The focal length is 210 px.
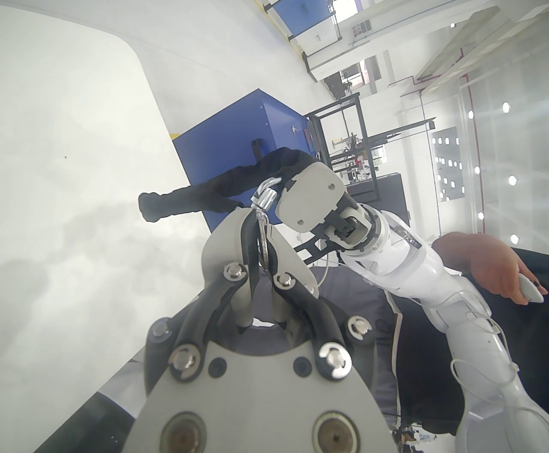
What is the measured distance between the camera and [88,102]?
1.134 feet

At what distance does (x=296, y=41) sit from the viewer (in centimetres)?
483.6

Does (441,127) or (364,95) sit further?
(364,95)

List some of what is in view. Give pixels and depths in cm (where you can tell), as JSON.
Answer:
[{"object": "key", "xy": [262, 233], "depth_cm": 12.4}, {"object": "black strap", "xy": [193, 198]}, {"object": "silver lock", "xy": [266, 197], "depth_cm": 15.7}]

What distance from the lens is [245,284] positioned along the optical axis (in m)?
0.092

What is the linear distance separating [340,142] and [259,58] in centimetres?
306.5

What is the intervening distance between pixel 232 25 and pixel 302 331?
3.474 m

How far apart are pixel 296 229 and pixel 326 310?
111mm

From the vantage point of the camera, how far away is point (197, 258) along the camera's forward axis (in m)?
0.505

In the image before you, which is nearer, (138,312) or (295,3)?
(138,312)

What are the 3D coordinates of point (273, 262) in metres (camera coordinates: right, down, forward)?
(0.004, 0.020, 0.112)

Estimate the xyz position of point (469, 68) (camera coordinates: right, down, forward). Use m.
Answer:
(5.463, -4.244, 4.868)

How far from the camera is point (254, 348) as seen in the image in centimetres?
63.6

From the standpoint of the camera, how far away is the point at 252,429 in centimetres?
4.7

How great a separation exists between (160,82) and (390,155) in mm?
6312

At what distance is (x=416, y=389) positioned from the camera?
39.4 centimetres

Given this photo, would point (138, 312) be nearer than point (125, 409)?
Yes

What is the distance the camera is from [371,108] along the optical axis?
6264 mm
